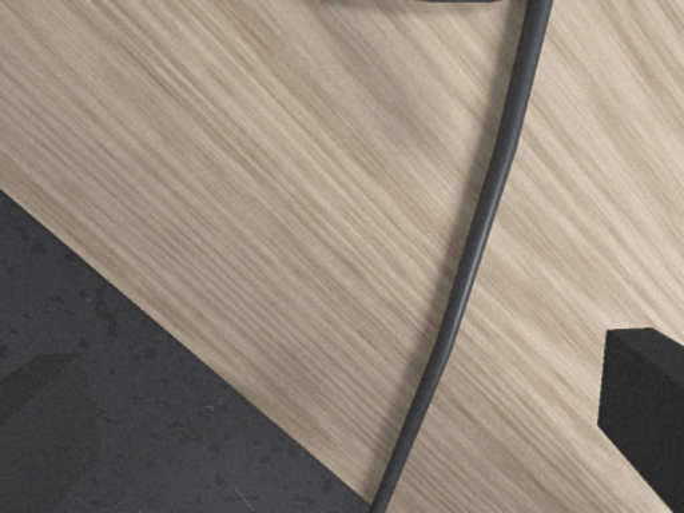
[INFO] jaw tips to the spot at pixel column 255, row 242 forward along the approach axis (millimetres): 58
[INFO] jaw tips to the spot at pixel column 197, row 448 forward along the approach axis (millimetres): 77
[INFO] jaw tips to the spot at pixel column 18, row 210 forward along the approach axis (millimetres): 67
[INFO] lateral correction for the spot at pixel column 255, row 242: left
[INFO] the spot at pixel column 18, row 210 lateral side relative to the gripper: left
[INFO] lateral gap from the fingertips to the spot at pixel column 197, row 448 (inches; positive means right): -2
